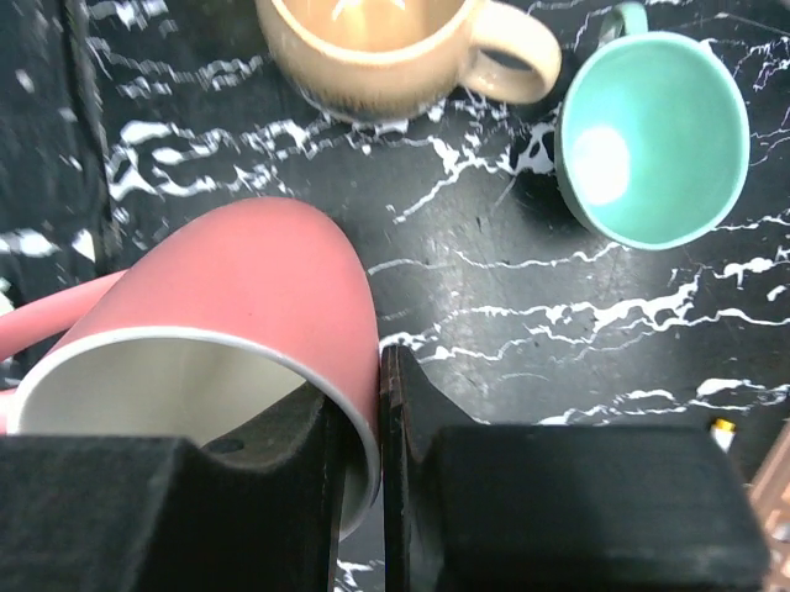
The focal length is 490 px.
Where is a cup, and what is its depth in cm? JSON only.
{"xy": [651, 138], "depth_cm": 25.3}
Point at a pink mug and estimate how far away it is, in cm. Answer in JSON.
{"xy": [248, 307], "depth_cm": 10.2}
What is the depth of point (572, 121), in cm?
24.7
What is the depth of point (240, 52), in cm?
26.5
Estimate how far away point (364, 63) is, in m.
0.182
